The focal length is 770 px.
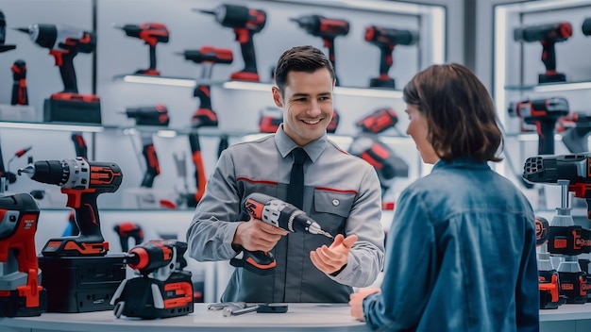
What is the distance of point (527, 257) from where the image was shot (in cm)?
201

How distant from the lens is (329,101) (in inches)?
108

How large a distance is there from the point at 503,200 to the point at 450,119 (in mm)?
243

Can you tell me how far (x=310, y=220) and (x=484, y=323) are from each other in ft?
2.00

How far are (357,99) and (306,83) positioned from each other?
104 inches

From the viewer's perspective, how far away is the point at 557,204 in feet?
16.0

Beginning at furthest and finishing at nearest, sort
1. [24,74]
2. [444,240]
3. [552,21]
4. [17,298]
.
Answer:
1. [552,21]
2. [24,74]
3. [17,298]
4. [444,240]

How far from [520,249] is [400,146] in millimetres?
3470

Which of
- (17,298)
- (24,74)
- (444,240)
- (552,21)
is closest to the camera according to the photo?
(444,240)

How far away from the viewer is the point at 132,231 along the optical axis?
447 centimetres

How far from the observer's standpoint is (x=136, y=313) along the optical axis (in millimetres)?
2260

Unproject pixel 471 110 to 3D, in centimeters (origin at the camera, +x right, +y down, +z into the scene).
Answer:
(44, -14, 192)

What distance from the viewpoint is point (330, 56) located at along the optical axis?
199 inches

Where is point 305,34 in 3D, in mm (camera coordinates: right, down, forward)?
(66, -872, 5125)

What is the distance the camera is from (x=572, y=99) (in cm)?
491

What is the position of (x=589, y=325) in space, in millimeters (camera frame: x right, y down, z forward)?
(1045, 569, 2750)

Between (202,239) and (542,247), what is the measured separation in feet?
4.14

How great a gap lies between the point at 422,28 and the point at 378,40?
0.42m

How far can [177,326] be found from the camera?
2.12 m

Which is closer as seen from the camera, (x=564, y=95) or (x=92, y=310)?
(x=92, y=310)

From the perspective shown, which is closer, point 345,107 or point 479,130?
point 479,130

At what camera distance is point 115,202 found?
14.4 feet

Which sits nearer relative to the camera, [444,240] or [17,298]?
[444,240]
